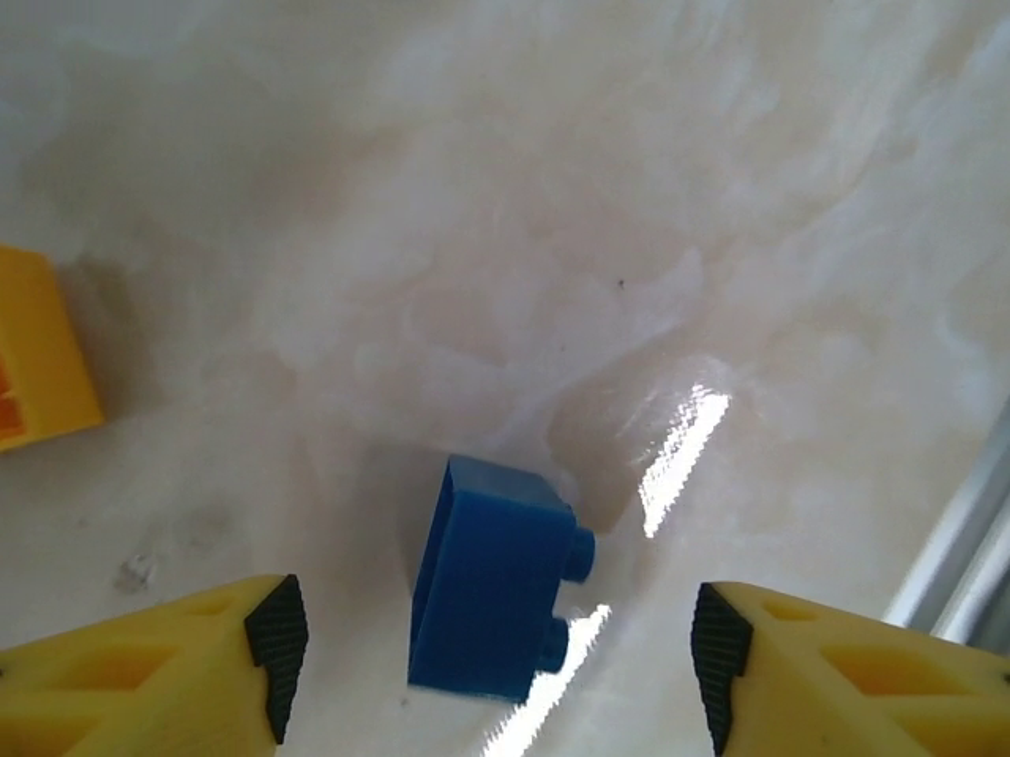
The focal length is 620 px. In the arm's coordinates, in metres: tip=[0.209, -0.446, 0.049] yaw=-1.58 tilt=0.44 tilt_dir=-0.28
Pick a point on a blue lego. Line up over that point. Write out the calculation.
Blue lego: pixel (490, 576)
Going straight down, the gripper lands at: (499, 610)
Gap right in the picture ≈ -0.001 m
Gap up in the picture ≈ 0.005 m
Picture right, in the arm's axes = (cos(yaw), sin(yaw)) = (cos(-1.58), sin(-1.58)) = (-0.009, -1.000)
Picture up, in the arm's axes = (-sin(yaw), cos(yaw)) = (1.000, -0.009)
Move = gap right * picture right + gap up * picture up = -0.001 * (-0.009, -1.000) + 0.005 * (1.000, -0.009) = (0.005, 0.001) m
New position = tip + move = (0.209, -0.446) + (0.005, 0.001) = (0.214, -0.445) m
Length of the move = sqrt(0.005^2 + 0.001^2) = 0.005 m
Already lined up (within 0.02 m)? 0.005 < 0.02, so yes
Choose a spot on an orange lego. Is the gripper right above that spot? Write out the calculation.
Orange lego: pixel (40, 357)
Going straight down, the gripper lands at: (499, 610)
Gap right in the picture ≈ -0.072 m
Gap up in the picture ≈ 0.037 m
Picture right, in the arm's axes = (cos(yaw), sin(yaw)) = (cos(-1.58), sin(-1.58)) = (-0.009, -1.000)
Picture up, in the arm's axes = (-sin(yaw), cos(yaw)) = (1.000, -0.009)
Move = gap right * picture right + gap up * picture up = -0.072 * (-0.009, -1.000) + 0.037 * (1.000, -0.009) = (0.038, 0.072) m
New position = tip + move = (0.209, -0.446) + (0.038, 0.072) = (0.247, -0.374) m
Length of the move = sqrt(0.038^2 + 0.072^2) = 0.081 m
Lined up (within 0.02 m)? 0.081 >= 0.02, so no
